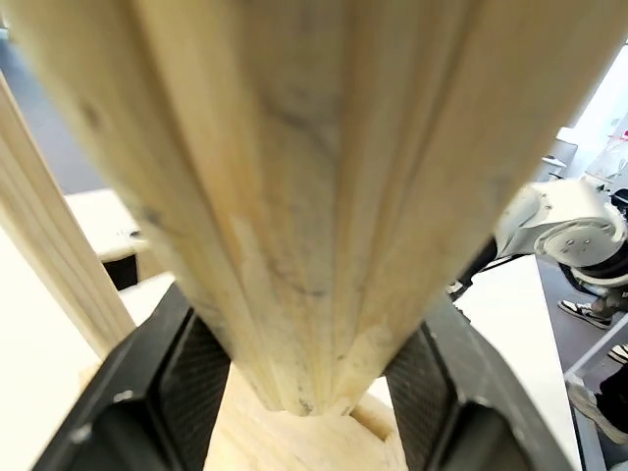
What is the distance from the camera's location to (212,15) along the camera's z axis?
30mm

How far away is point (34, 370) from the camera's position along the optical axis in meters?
0.239

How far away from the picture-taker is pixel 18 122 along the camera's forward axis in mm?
102

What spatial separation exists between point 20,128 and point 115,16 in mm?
111

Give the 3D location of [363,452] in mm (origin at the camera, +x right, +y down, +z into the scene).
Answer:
(36, 145, 215)

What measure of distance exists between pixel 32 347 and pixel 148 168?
1.056 feet

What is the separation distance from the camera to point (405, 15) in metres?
0.030

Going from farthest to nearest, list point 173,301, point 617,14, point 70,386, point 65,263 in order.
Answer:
point 70,386 > point 65,263 > point 173,301 > point 617,14

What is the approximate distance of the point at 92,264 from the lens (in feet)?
0.425

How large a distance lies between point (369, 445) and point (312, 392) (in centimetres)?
17.4

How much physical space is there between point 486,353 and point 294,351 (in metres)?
0.039

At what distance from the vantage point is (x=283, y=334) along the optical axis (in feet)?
0.203

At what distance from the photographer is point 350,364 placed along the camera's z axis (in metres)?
0.072

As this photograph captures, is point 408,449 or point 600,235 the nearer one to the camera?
point 408,449

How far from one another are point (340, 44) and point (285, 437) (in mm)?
239

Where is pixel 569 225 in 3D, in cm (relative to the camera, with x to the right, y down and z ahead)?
(21.3, -2.2, 24.8)

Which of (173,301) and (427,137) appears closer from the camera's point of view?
(427,137)

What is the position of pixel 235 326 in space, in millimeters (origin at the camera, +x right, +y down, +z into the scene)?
(-17, 16, 63)

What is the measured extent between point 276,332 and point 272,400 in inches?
2.22

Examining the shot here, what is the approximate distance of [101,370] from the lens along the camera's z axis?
0.057 m

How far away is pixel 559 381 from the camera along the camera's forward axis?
34.1 centimetres

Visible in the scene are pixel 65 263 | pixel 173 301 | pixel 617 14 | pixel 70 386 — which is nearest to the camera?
pixel 617 14

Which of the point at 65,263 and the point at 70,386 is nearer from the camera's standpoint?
the point at 65,263
